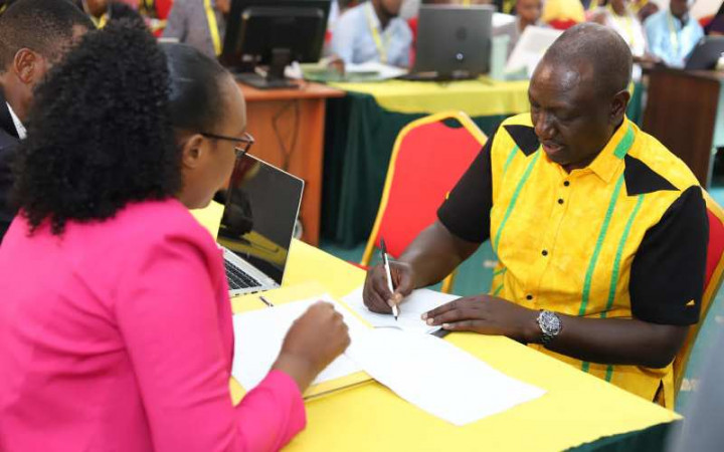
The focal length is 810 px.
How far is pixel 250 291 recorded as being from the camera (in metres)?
1.65

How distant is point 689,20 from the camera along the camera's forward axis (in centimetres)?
761

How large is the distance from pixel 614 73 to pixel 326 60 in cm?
368

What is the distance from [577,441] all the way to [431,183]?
1274 millimetres

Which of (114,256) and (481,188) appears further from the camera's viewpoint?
(481,188)

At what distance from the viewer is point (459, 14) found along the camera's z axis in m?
4.46

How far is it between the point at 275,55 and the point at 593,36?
271 centimetres

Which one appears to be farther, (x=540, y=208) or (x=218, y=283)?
(x=540, y=208)

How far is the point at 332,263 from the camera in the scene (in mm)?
1817

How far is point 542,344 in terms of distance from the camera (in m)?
1.56

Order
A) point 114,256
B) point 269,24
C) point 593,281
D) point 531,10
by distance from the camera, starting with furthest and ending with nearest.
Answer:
point 531,10 → point 269,24 → point 593,281 → point 114,256

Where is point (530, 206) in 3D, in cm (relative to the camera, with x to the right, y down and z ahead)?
(36, -4, 173)

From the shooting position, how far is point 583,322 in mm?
1562

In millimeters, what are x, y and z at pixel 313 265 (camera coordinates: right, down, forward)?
(-109, 89, 1803)

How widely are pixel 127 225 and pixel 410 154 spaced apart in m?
1.57

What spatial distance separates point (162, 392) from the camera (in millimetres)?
869

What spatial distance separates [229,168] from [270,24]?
3.11 metres

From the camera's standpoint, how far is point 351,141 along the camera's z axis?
403cm

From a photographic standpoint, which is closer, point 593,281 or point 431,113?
point 593,281

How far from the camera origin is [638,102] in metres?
5.36

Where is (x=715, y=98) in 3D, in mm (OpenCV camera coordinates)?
(2302, -828, 5258)

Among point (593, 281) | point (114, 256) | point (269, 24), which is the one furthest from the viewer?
point (269, 24)

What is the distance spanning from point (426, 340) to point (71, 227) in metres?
0.70
